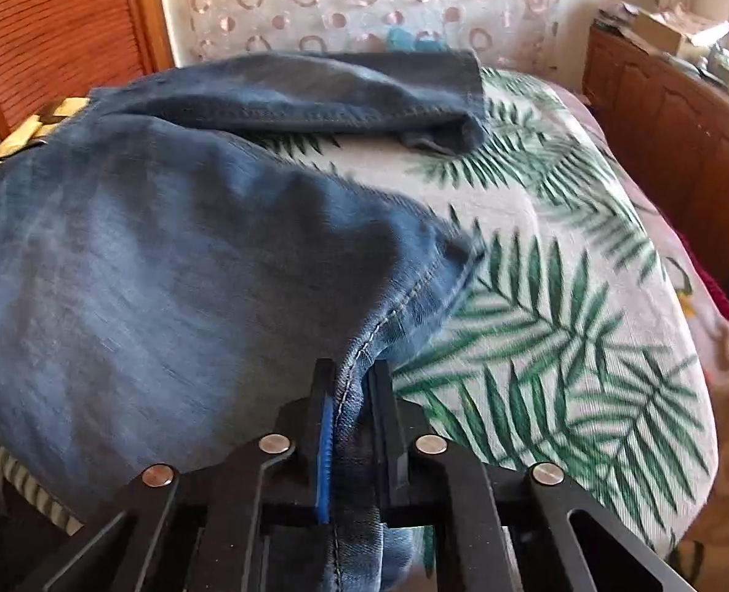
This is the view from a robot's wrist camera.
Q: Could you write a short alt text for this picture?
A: A black gripper holds the edge of a blue denim garment on a leaf-patterned ironing board.
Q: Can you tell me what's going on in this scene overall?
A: A black two-jawed gripper is pinching the edge of a denim garment that is spread over a padded board with a leaf-print cover. Behind it are a pale curtain with a circle pattern and wooden furniture, with some items piled on top of the piece on the right.
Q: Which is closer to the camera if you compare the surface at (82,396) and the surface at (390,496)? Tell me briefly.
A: The closer one is the surface at (390,496).
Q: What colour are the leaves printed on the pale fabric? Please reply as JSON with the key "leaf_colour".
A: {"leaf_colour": "green"}
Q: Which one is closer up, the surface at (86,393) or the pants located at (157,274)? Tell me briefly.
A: The surface at (86,393) is closest.
